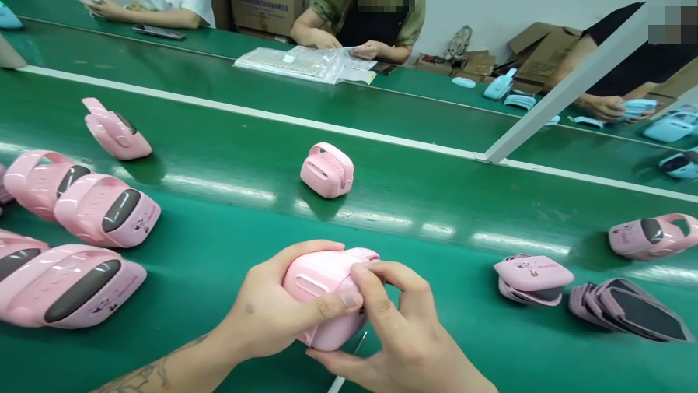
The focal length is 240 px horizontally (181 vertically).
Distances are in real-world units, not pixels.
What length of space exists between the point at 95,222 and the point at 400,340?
39.6cm

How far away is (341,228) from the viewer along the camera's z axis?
1.468 feet

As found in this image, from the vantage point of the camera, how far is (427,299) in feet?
0.57

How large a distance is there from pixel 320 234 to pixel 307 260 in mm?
225

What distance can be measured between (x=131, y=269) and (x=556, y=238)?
78.5 centimetres

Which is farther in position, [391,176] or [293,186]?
[391,176]

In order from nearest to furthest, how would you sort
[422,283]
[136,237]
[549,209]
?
[422,283] < [136,237] < [549,209]

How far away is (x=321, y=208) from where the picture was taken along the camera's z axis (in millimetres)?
490

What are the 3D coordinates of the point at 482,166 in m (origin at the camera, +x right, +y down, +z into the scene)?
(0.366, -0.102, 0.736)

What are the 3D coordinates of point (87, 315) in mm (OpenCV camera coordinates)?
(-298, 177, 229)

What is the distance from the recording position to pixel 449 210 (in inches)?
22.10

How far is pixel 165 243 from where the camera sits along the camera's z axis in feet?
1.16

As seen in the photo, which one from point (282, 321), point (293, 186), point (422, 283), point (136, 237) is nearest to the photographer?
point (282, 321)

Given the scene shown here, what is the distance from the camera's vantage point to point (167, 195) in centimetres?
44.8

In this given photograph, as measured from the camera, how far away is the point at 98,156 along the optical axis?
0.51 m

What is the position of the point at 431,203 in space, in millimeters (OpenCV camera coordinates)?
(184, 22, 576)

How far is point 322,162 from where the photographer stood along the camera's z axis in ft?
1.54

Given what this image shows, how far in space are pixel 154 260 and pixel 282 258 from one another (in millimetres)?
270

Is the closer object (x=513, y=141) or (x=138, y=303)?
(x=138, y=303)

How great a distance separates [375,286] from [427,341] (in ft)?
0.20

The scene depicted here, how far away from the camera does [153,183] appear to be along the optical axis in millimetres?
473

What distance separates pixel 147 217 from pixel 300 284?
314 millimetres

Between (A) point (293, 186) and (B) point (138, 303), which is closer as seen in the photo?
(B) point (138, 303)
